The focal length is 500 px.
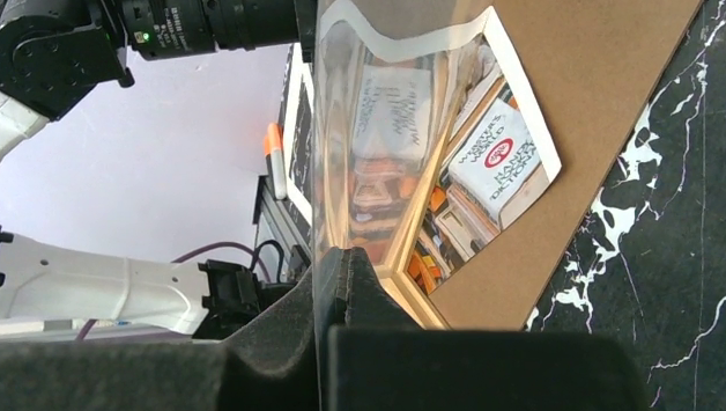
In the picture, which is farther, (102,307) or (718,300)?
(102,307)

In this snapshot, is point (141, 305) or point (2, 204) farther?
point (2, 204)

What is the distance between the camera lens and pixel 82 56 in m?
0.296

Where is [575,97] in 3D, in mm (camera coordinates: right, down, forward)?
(116, -59, 270)

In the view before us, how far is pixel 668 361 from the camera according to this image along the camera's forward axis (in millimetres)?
224

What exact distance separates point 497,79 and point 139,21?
8.97 inches

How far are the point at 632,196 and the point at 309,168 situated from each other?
0.466 m

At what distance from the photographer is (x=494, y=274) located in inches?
12.86

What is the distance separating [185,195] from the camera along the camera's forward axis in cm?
82.4

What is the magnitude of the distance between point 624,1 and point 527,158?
0.316 feet

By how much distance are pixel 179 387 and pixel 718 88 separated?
0.243m

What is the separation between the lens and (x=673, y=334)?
22.2cm

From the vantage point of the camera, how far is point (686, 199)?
21.7cm

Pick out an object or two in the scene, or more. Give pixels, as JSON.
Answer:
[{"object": "clear sheet", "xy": [385, 42]}]

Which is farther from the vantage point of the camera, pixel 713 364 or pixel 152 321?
pixel 152 321

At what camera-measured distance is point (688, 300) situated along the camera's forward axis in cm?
21.6

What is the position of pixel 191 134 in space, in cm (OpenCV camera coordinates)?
(-26.6, -10.9, 77.6)

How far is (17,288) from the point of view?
43.1 cm
